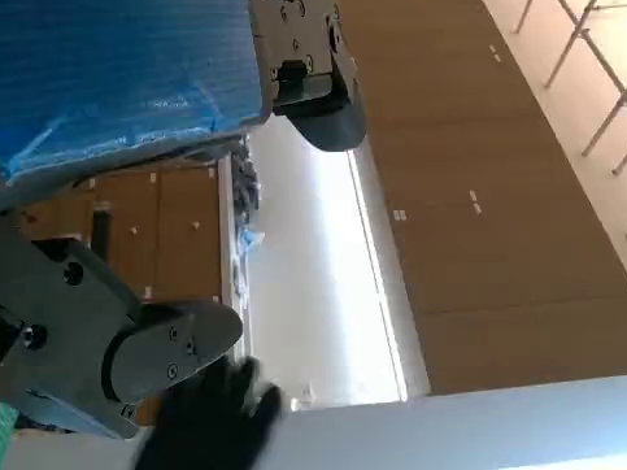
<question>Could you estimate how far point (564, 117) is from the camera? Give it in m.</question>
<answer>I'd estimate 2.854 m.</answer>
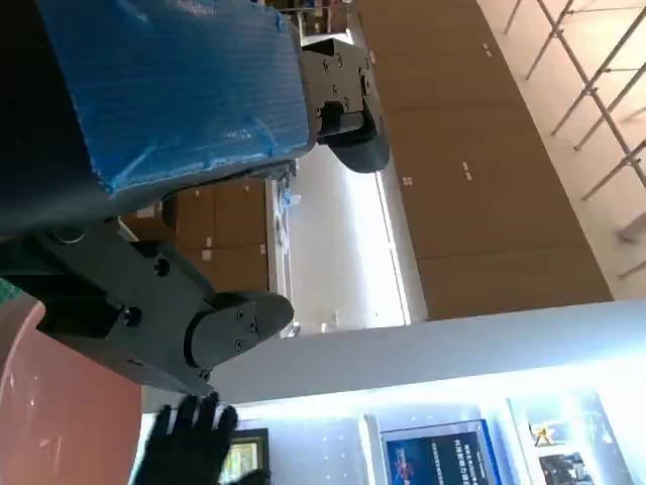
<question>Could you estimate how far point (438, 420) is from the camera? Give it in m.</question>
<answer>I'd estimate 1.030 m.</answer>
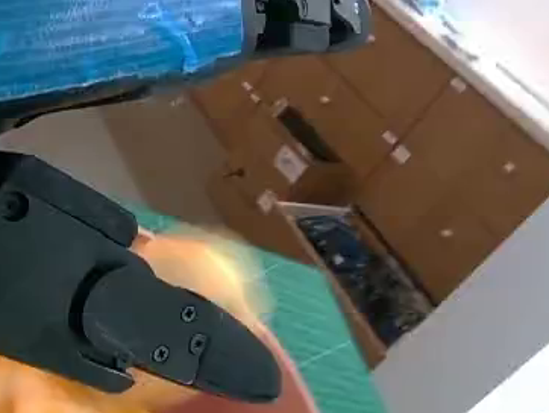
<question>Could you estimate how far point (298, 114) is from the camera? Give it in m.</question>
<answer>I'd estimate 2.078 m.</answer>
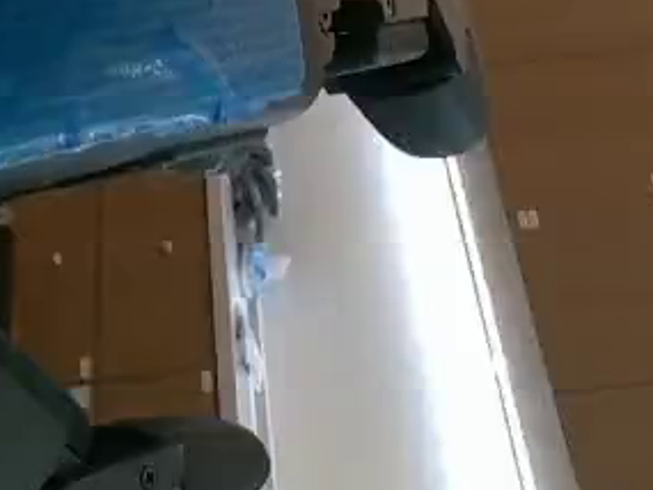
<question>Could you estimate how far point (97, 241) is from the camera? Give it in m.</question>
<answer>I'd estimate 2.093 m.</answer>
